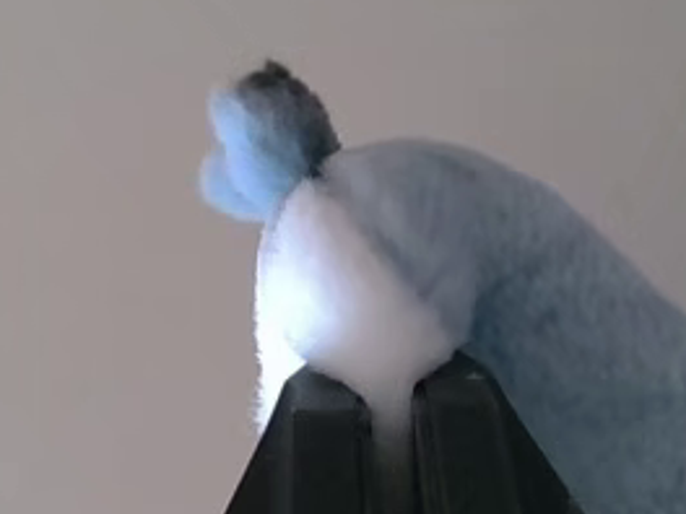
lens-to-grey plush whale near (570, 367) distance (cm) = 12.6
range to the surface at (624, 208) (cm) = 22.3
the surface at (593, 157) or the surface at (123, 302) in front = surface at (593, 157)
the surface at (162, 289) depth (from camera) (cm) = 28.4
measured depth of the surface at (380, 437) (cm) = 11.5
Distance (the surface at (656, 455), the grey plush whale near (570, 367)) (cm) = 1.4
